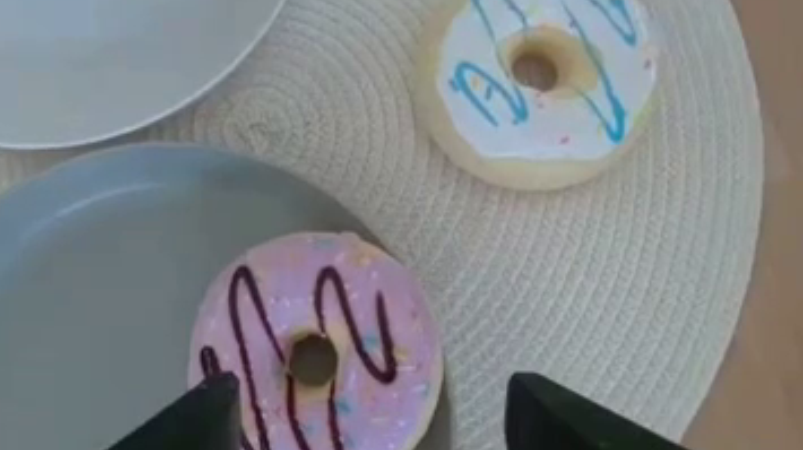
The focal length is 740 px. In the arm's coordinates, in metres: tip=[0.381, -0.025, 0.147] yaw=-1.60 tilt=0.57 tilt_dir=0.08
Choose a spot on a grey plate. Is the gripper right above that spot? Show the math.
Grey plate: pixel (14, 390)
Spot straight below the gripper: (371, 433)
Error right in the image ≈ -0.123 m
Error up in the image ≈ 0.016 m
Image right, in the arm's axes = (cos(yaw), sin(yaw)) = (cos(-1.60), sin(-1.60)) = (-0.029, -1.000)
Image up, in the arm's axes = (-sin(yaw), cos(yaw)) = (1.000, -0.029)
Move = error right · image right + error up · image up = -0.123 · (-0.029, -1.000) + 0.016 · (1.000, -0.029) = (0.020, 0.123) m
Target = tip + move = (0.381, -0.025) + (0.020, 0.123) = (0.401, 0.098) m
Distance to move = √(0.020² + 0.123²) = 0.125 m
Lined up (within 0.02 m)? 0.125 ≥ 0.02, so no
